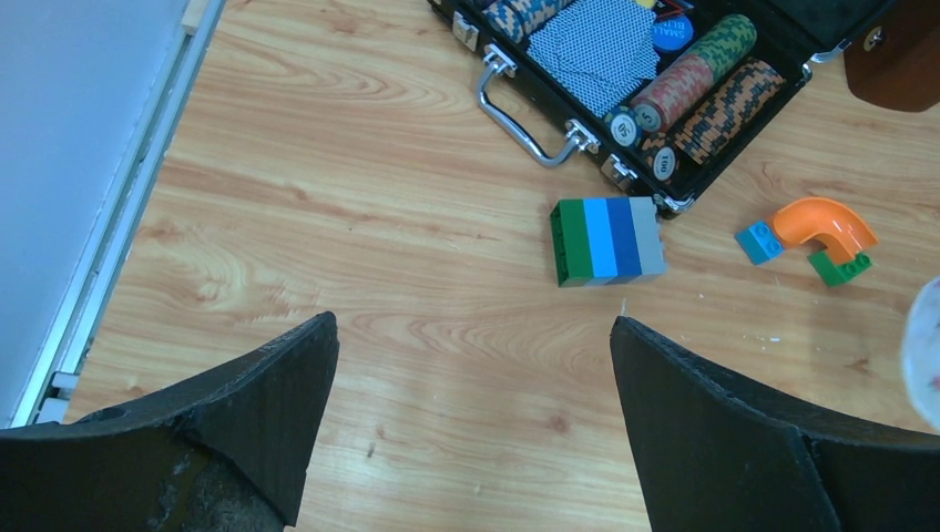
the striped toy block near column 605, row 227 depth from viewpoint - 0.371 meters
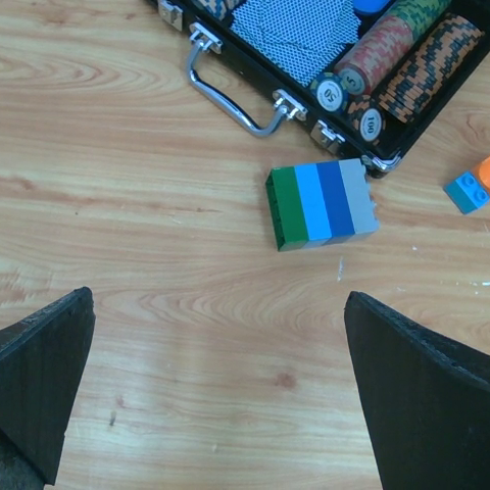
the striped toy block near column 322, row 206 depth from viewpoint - 0.356 meters
